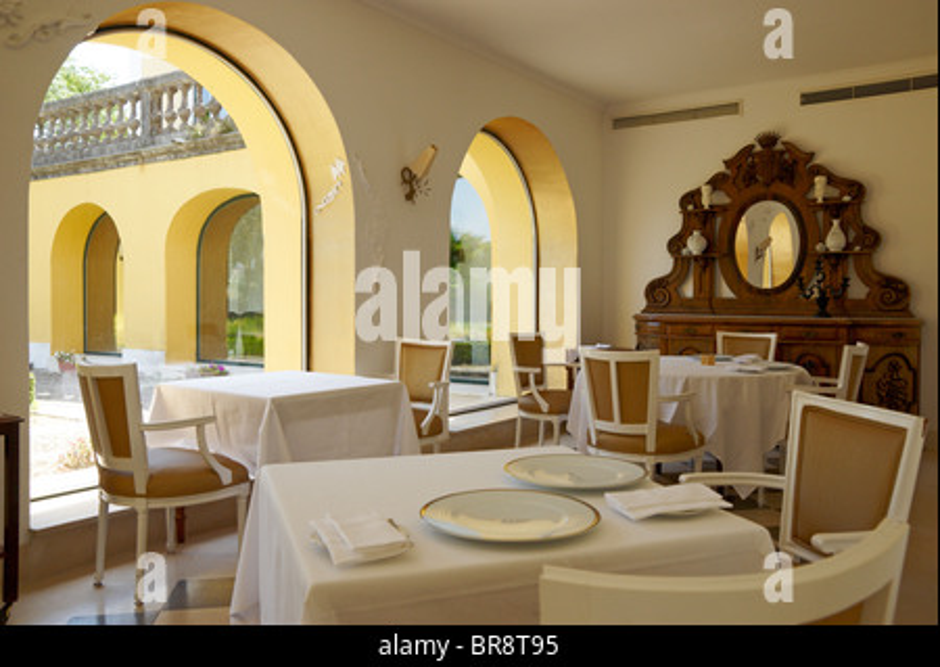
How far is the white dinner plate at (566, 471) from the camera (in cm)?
172.9
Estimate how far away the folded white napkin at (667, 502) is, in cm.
148.2
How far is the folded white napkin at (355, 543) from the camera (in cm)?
124.6
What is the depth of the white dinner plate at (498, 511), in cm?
140.8
